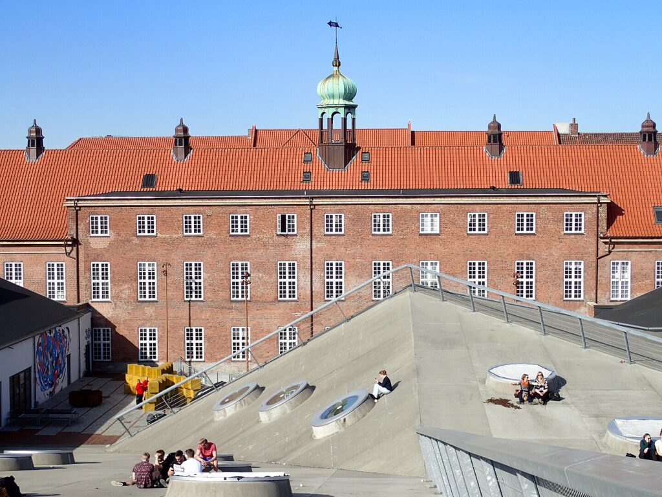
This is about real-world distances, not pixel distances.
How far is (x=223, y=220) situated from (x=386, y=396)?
32.0 meters

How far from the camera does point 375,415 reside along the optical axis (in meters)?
26.6

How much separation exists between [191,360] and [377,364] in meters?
28.7

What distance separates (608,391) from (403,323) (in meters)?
9.00

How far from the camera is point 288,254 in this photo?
57312 millimetres

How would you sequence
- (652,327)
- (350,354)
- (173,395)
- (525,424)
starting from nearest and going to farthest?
(525,424) → (350,354) → (652,327) → (173,395)

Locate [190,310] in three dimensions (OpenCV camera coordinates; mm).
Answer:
(-8846, 3884, 57625)

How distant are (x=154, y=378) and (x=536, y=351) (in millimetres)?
27489

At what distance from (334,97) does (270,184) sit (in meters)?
8.76

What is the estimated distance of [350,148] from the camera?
200 ft

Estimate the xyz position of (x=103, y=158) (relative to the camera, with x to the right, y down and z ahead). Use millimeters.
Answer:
(-15899, -6292, 63906)

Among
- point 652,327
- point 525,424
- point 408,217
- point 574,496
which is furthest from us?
point 408,217

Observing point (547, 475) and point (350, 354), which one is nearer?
point (547, 475)

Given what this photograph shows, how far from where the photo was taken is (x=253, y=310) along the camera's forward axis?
5734 cm

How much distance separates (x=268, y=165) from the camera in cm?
6047

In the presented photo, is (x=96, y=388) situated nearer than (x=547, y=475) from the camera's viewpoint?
No

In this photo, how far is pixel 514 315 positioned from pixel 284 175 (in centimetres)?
2876

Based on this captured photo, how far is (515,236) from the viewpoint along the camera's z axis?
5675 centimetres

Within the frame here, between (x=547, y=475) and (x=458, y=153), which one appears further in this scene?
(x=458, y=153)

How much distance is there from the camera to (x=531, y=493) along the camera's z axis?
9.09m

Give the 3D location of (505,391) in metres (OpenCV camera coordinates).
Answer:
(4.98, 4.06, 26.06)

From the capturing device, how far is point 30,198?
6222 centimetres

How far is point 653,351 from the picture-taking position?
30781 mm
